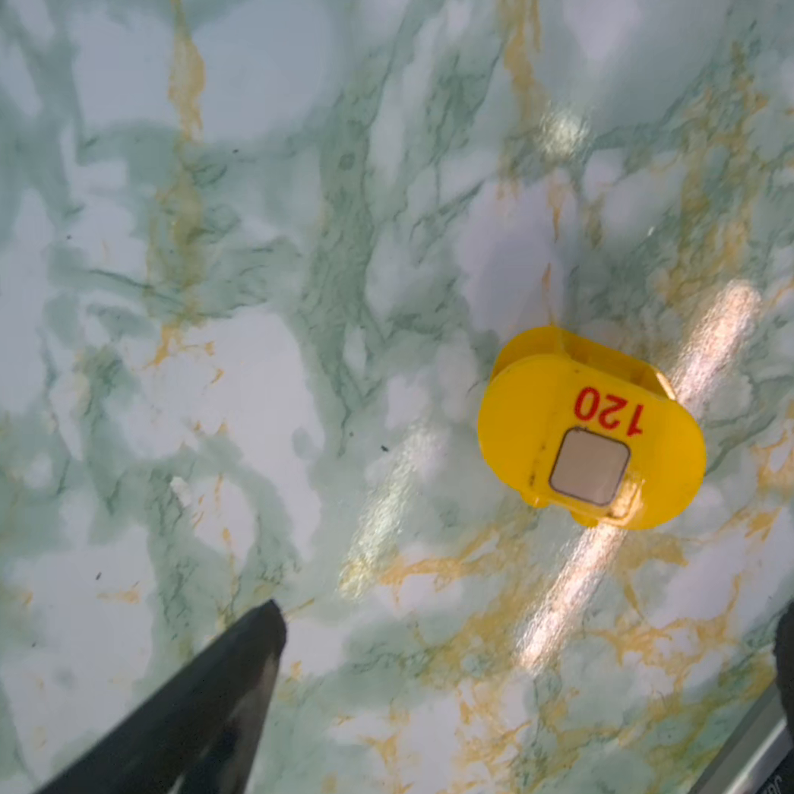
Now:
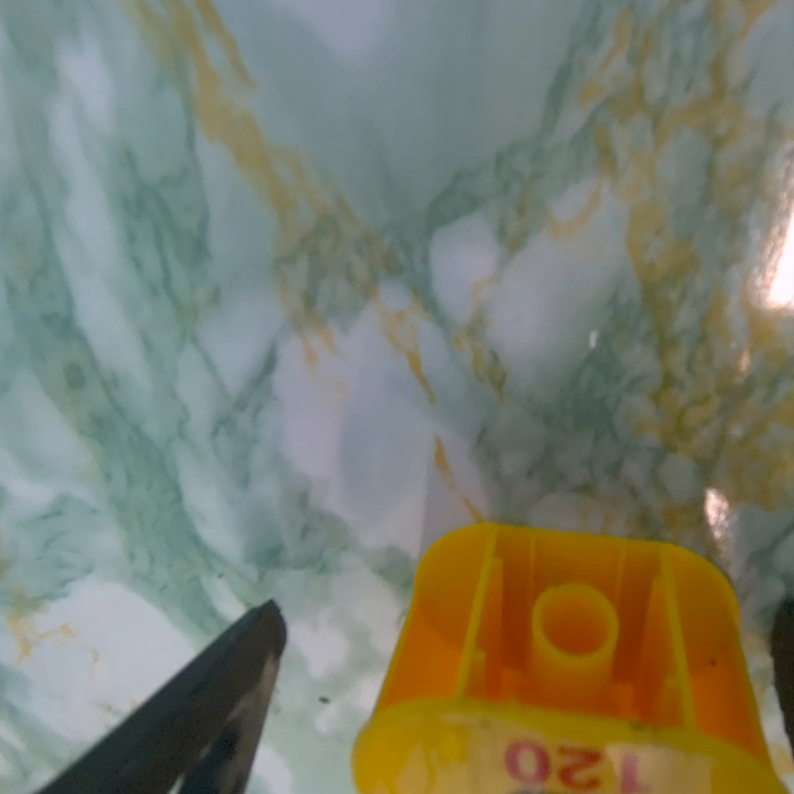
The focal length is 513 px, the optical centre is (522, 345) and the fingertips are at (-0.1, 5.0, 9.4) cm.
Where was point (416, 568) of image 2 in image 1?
[502, 348]
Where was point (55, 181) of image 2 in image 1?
[407, 54]
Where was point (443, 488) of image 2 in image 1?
[539, 298]
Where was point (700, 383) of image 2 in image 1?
[693, 270]
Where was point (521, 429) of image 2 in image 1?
[597, 272]
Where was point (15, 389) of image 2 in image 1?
[299, 157]
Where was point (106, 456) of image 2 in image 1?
[334, 218]
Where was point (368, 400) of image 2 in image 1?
[520, 230]
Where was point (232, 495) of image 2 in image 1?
[404, 269]
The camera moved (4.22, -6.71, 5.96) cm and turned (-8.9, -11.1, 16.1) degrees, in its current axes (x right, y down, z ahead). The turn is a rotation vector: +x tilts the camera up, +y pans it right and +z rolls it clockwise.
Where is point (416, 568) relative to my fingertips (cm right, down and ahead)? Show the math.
Same point in image 1: (502, 348)
Lens distortion: small
Corrected for the turn = (502, 348) rotated by (8.9, 11.1, -16.1) degrees = (592, 260)
Parallax in y = 260 - 568 = -308 px
Pixels from centre = 260 - 345 = -85 px
Depth = (focal length × move down - pixels from centre × move ahead) / parallax = (513 × (-6.71) - (-85) × 5.96) / (-308) = (-3442.23 - (-506.6)) / (-308) = -2935.63 / (-308) = 9.5 cm
Right of the camera ≈ -2.0 cm
Down from the camera ≈ 3.9 cm
From the fingertips = (right, down, depth) - fingertips = (-2.0, 3.9, 9.5) - (-0.1, 5.0, 9.4) = (-1.9, -1.1, 0.1) cm
Would closing now pinch that exact spot? maybe
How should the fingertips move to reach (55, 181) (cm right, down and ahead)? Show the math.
Same point in image 1: (407, 54)
Lens distortion: small
Corrected for the turn = (407, 54) rotated by (8.9, 11.1, -16.1) degrees = (409, -12)
Parallax in x = 409 - 55 = 354 px
Pixels from centre = 409 - 522 = -113 px
Depth = (focal length × move right - pixels from centre × move ahead) / parallax = (513 × 4.22 - (-113) × 5.96) / 354 = (2164.86 - (-673.48)) / 354 = 2838.34 / 354 = 8.0 cm
Right of the camera ≈ -7.3 cm
Down from the camera ≈ -2.4 cm
From the fingertips = (right, down, depth) - fingertips = (-7.3, -2.4, 8.0) - (-0.1, 5.0, 9.4) = (-7.2, -7.4, -1.4) cm
Would closing now pinch that exact spot? no
